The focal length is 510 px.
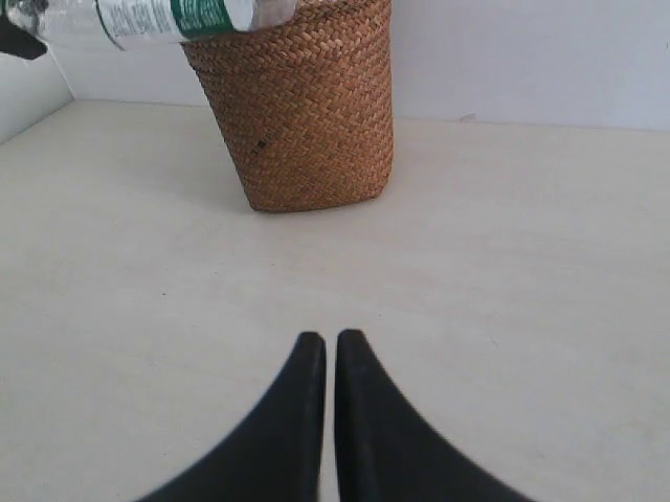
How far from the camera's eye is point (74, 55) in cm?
99.5

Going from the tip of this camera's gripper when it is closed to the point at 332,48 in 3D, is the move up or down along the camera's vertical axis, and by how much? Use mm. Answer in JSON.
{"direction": "up", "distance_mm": 197}

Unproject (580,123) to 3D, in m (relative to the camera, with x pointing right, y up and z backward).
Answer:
(0.302, 0.130, -0.637)

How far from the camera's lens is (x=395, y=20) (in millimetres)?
653

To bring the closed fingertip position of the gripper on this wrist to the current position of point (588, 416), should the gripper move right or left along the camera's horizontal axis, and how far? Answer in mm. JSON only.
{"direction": "right", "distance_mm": 176}

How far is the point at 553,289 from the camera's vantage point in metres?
0.451

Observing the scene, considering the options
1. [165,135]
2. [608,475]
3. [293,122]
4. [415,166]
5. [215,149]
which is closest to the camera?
[608,475]

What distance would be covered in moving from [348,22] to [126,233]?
380 mm

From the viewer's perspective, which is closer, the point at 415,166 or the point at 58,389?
the point at 58,389

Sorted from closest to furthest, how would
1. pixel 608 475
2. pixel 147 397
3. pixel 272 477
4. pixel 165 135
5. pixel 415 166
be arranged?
pixel 272 477 < pixel 608 475 < pixel 147 397 < pixel 415 166 < pixel 165 135

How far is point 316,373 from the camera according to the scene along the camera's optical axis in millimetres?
95

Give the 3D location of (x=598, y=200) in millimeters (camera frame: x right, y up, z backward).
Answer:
(270, 30, -529)

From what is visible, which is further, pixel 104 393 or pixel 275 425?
pixel 104 393

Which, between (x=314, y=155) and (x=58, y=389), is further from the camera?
(x=314, y=155)

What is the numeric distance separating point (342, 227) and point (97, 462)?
317 millimetres

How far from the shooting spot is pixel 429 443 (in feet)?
0.242

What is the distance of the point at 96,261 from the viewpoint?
0.612 m

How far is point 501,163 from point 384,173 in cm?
14.1

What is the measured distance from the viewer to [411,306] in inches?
18.32

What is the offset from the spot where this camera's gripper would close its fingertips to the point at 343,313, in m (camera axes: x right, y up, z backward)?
(0.010, -0.045, -0.354)

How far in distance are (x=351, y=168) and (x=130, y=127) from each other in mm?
529

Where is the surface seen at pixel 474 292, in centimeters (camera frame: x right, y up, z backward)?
(12.7, -5.6, -46.5)

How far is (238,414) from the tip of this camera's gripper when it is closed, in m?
0.323

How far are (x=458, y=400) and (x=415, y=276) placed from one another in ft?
0.449

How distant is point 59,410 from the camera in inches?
17.66

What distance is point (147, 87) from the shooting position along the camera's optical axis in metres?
0.961
